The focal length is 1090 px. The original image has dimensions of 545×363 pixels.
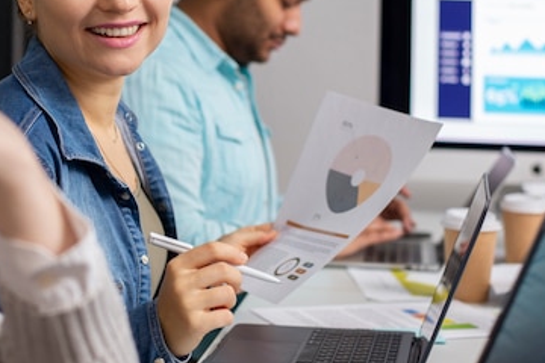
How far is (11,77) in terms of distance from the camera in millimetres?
1405

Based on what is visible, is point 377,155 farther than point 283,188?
No

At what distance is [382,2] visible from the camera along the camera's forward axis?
2.57m

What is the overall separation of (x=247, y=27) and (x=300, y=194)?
1.07m

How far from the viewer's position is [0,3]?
2.48 metres

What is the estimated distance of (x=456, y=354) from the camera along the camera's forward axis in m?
1.44

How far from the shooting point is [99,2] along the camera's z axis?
143cm

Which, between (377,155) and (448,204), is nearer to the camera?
(377,155)

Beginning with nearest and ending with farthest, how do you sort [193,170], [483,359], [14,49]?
[483,359], [193,170], [14,49]

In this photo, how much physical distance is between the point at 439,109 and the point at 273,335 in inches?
50.3

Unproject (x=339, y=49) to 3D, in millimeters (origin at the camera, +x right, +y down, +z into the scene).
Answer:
(208, -410, 3356)

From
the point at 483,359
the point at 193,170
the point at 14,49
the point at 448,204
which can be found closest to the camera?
the point at 483,359

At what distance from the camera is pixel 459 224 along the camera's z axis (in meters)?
1.89

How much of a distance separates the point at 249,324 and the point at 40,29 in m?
0.50

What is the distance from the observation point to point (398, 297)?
179 cm

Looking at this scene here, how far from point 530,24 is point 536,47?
0.18ft

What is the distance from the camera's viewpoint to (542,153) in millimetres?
2592

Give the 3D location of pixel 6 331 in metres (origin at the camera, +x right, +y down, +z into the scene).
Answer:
(-0.20, 0.11, 0.80)

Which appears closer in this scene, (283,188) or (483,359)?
(483,359)

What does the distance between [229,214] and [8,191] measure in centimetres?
169

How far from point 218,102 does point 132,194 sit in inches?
40.5

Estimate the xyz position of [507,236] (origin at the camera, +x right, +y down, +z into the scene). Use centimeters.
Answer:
(44, 10, 205)

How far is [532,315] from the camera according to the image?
2.58 ft
